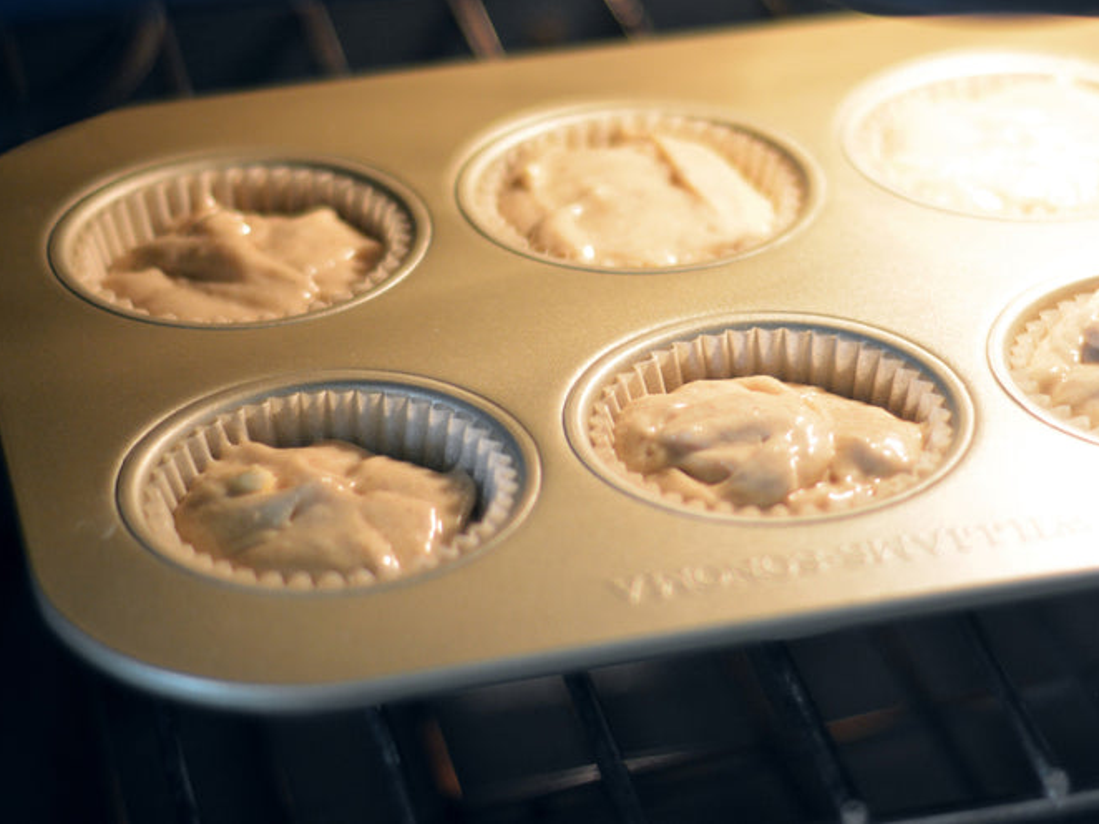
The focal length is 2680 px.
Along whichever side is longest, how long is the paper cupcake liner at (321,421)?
2.8in
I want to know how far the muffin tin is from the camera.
19.5in
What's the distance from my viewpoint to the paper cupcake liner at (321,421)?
18.9in
